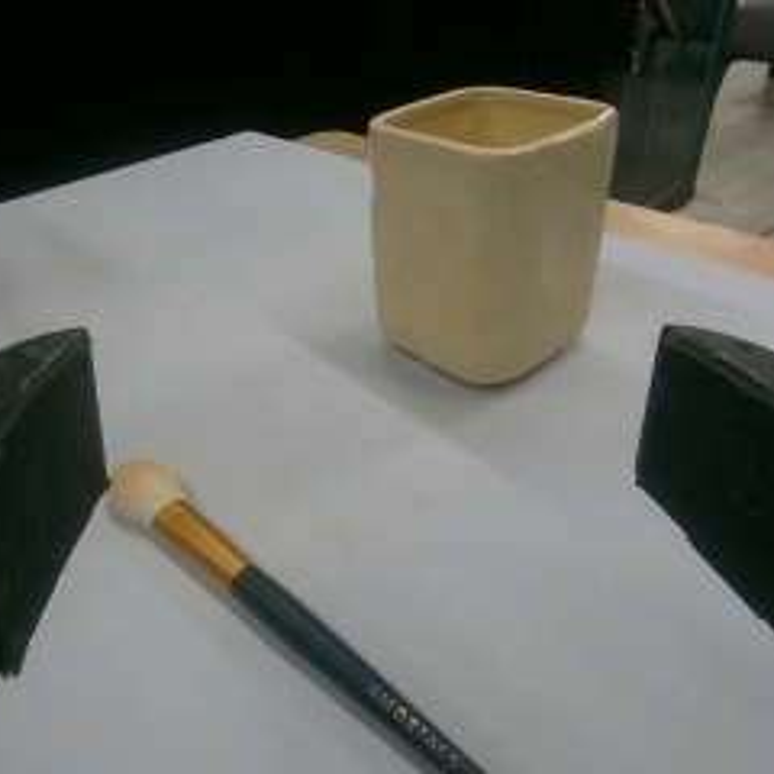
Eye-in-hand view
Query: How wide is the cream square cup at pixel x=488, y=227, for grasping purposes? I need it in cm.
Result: 9.9 centimetres
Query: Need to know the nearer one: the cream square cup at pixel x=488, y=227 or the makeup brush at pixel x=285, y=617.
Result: the makeup brush
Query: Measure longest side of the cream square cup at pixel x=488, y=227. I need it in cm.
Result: 14.1 centimetres
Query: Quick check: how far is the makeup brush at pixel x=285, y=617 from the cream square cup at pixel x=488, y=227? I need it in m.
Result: 0.162 metres
